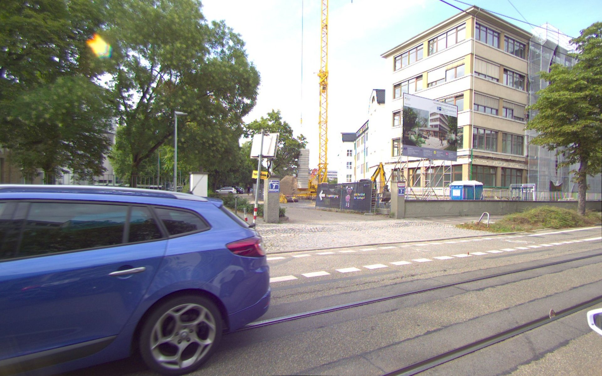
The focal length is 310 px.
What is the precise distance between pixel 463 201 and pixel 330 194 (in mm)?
8862

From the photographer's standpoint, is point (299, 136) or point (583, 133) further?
point (299, 136)

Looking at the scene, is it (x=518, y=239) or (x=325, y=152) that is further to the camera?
(x=325, y=152)

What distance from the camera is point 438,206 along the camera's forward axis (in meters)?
18.6

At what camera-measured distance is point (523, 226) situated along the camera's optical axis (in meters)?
14.6

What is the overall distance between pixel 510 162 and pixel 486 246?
1470 inches

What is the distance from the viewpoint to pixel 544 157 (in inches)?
1580

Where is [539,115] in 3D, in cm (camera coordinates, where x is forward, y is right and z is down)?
(2091, 1599, -489)

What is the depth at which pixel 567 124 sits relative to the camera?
17.2m

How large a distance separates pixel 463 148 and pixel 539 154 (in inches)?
507

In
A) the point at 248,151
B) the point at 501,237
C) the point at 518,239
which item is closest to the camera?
the point at 248,151

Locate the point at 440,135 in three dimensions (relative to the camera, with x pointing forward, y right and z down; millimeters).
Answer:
(19427, 8650, -3339)

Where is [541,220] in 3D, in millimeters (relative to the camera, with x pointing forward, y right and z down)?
(15572, 11985, 1482)

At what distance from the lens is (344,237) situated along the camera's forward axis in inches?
403

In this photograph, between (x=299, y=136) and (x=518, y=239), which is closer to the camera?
(x=518, y=239)

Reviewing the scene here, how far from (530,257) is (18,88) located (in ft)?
71.6

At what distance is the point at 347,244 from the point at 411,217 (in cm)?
868

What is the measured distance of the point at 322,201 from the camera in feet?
77.8

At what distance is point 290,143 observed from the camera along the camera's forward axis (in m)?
39.6

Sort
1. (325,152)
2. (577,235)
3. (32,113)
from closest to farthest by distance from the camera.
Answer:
1. (577,235)
2. (32,113)
3. (325,152)

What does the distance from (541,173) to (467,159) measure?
13.5m

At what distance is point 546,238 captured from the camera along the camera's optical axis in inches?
416

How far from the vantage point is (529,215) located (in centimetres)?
1611
